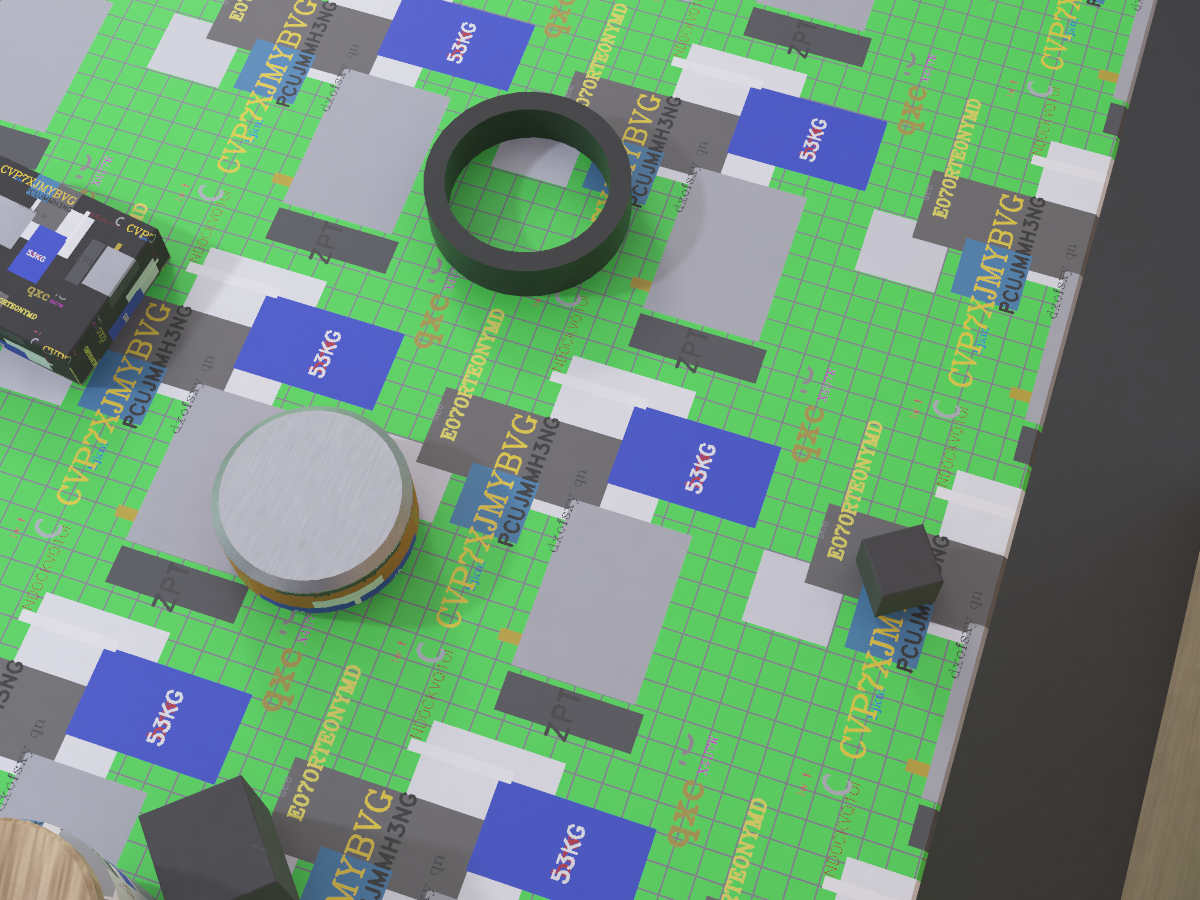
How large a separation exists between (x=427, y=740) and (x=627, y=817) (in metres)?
0.089

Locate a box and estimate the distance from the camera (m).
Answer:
[68,271], 0.840 m

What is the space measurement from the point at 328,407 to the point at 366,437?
0.078ft

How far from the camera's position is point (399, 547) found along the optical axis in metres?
0.789

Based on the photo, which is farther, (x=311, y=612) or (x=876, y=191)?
(x=876, y=191)

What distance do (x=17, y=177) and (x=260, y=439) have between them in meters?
0.182

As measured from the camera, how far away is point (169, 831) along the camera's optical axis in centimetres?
70.6

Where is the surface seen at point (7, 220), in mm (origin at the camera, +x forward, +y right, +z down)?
(851, -268, -104)

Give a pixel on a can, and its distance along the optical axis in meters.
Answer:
[315,509], 0.785 meters

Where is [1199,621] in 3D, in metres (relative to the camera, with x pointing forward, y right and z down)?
(1.542, 0.492, 0.141)

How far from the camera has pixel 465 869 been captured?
0.760 metres

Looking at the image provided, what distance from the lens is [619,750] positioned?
0.779 metres

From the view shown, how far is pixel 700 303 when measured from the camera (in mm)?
861

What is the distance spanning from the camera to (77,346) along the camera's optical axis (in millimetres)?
827

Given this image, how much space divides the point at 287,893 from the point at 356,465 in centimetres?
18.0

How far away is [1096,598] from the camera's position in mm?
1618

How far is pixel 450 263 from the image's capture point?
0.869m

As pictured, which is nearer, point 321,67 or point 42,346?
point 42,346

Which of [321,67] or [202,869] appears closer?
[202,869]
